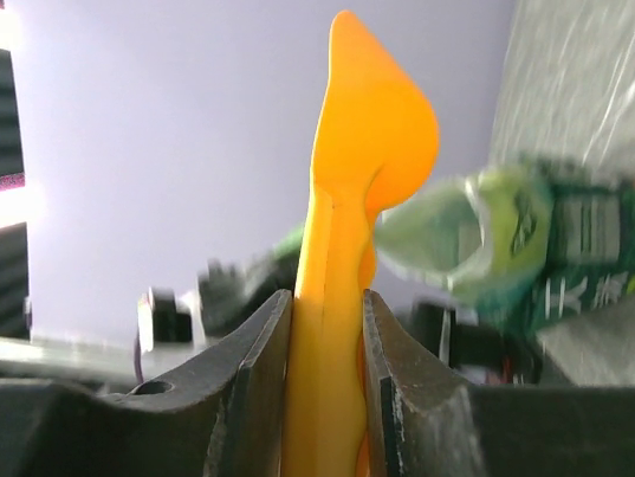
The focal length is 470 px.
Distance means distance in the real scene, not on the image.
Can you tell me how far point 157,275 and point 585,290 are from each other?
77.3 centimetres

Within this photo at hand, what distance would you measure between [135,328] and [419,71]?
0.73 m

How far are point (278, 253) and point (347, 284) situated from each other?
0.24 m

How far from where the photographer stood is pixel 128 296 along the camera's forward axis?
3.053 ft

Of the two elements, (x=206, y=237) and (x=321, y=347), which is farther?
(x=206, y=237)

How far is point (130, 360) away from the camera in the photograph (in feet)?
3.06

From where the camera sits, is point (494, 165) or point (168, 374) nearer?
point (168, 374)

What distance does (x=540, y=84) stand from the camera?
56.8 centimetres

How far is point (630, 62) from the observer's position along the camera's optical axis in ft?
1.23

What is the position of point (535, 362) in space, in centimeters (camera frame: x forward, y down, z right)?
(48.4, 13.4, 23.4)

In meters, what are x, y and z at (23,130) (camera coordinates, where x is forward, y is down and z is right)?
(0.876, -0.197, -0.538)

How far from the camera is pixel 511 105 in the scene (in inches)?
26.65

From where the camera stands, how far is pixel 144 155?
86.1 cm

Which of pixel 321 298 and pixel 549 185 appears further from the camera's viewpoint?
pixel 549 185

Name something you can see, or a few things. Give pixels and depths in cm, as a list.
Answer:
- handle (335, 265): 14.3 cm

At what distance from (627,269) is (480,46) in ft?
1.87

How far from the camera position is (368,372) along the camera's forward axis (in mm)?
101

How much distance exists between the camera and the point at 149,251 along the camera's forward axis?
903mm
